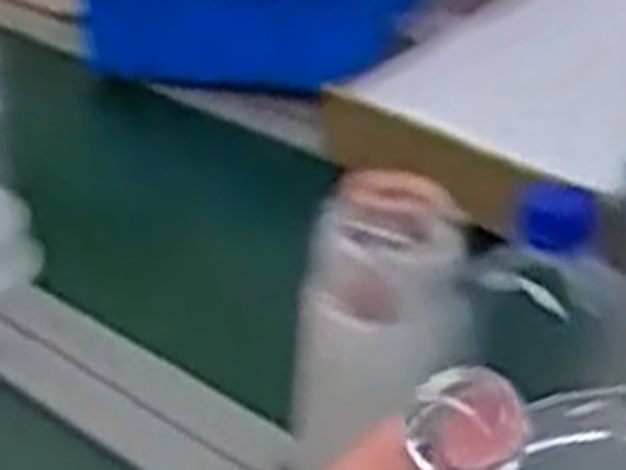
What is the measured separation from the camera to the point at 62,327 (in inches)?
37.05

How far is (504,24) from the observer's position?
129.7 cm

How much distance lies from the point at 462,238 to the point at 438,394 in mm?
385

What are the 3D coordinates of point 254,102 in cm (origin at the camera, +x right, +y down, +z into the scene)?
(-4.9, -10.9, 130.4)

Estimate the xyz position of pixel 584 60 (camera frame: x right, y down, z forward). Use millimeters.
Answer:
(227, -146, 1368)

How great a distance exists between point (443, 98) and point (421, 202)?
26.18 inches

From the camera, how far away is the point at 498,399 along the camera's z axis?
0.311m

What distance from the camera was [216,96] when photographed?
131.2 centimetres

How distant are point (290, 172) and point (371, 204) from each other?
0.637m

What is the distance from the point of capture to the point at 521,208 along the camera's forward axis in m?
0.645

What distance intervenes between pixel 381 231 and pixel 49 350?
31.4cm

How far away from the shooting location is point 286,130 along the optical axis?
1288 mm

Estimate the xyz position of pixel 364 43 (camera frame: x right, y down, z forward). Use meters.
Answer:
(0.044, -0.167, 1.401)

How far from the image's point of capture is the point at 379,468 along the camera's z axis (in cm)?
32.5

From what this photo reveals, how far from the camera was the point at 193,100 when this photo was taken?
4.340ft

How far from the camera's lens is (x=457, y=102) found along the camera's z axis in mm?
1365
